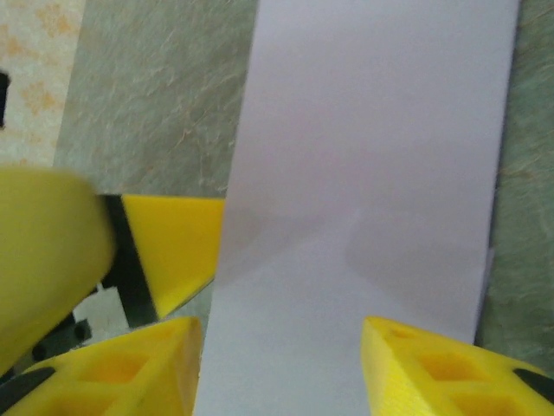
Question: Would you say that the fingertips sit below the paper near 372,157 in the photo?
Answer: yes

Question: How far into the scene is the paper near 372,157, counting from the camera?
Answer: around 0.136 meters

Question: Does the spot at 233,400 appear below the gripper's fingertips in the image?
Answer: yes

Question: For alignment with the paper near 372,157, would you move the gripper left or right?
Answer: right

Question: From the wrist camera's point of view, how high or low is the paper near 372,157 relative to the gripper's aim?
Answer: up: 0.030 meters

